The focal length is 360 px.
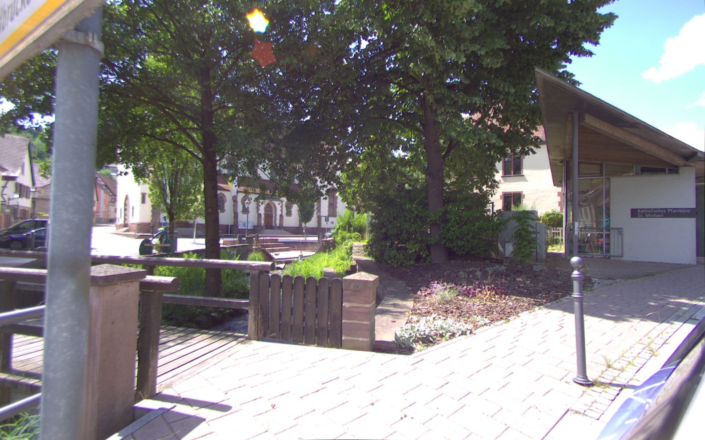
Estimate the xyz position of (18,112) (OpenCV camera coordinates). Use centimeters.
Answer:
(-658, -199, 730)

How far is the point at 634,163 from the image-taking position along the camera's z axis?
13.4m

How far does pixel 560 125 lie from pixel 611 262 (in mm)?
4307

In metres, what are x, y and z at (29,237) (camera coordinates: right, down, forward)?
(-19.34, 1.27, 22.15)

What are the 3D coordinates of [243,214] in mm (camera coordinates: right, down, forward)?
(-16398, -149, 57423)

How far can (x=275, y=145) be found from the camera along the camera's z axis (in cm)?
1436

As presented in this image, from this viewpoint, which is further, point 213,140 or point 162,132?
point 162,132

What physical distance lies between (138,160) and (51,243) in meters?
15.4

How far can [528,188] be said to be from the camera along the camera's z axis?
30362 millimetres

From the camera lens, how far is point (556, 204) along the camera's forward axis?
29279 mm

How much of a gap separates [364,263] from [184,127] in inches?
323

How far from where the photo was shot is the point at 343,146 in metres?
14.2

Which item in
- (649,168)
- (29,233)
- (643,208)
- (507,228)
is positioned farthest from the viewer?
(29,233)

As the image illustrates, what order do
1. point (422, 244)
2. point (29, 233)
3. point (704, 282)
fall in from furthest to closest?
point (29, 233) > point (422, 244) > point (704, 282)

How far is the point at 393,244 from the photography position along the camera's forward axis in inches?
522

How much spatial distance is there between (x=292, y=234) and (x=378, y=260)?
4722 centimetres

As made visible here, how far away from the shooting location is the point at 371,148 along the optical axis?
1576cm

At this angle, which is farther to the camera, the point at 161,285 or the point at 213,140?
the point at 213,140

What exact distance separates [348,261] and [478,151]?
24.6 feet

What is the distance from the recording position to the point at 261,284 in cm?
1978

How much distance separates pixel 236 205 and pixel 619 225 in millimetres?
50530

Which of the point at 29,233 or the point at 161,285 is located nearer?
the point at 161,285

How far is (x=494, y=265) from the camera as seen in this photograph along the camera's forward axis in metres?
9.72
